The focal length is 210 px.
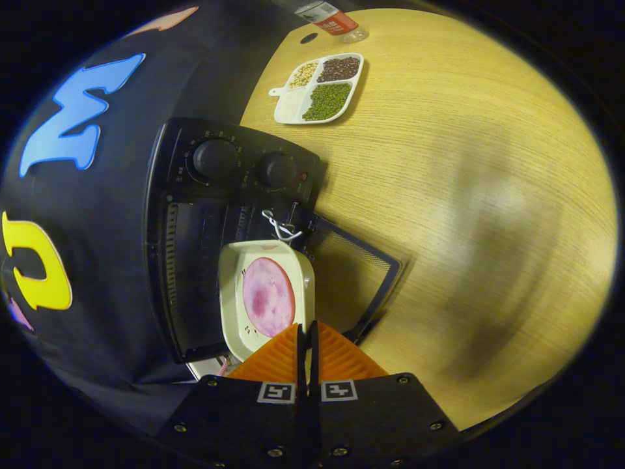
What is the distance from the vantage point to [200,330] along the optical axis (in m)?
0.225

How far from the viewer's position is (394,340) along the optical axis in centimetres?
18.9

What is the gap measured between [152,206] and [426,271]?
0.243 metres

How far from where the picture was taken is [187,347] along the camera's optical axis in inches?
8.51

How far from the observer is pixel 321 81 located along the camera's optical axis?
0.232m

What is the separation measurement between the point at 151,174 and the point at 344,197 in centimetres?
20.0

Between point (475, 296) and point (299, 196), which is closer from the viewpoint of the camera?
point (475, 296)

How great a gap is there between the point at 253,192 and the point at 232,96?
0.411 meters

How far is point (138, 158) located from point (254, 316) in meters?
0.454

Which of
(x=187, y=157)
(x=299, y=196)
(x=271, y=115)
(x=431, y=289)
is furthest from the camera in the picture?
(x=271, y=115)

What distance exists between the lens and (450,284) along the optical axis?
155 mm

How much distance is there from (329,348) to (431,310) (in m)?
0.122

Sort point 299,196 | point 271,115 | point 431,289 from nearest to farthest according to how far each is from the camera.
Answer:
point 431,289 < point 299,196 < point 271,115

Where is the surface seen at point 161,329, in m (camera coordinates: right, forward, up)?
(-0.177, 0.174, -0.125)

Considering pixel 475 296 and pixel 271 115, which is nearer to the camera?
pixel 475 296

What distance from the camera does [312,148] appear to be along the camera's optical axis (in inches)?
10.73

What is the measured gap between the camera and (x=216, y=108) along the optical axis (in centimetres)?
37.5

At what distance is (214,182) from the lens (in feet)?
0.522

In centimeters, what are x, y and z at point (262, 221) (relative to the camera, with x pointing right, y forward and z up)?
(-5.4, 22.0, 1.6)

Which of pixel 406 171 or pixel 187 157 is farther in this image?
pixel 406 171

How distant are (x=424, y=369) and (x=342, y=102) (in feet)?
1.197

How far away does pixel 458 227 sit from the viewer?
15.2 centimetres

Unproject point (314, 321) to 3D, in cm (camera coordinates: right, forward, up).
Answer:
(0.2, 13.2, -6.7)
